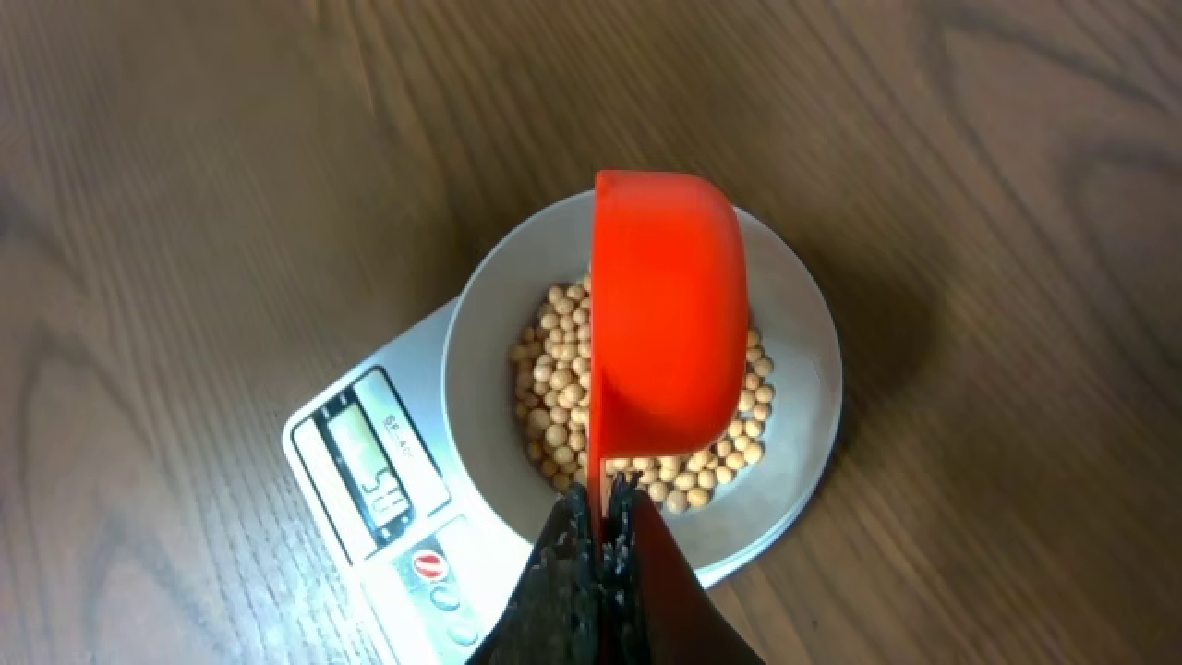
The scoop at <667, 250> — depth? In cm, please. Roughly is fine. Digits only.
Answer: 9
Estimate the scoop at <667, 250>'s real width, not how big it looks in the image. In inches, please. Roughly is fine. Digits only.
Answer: 1
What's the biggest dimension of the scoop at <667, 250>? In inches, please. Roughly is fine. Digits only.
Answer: 2
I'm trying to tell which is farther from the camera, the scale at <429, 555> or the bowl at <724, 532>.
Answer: scale
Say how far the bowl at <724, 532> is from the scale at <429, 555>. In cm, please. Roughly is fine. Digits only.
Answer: 13
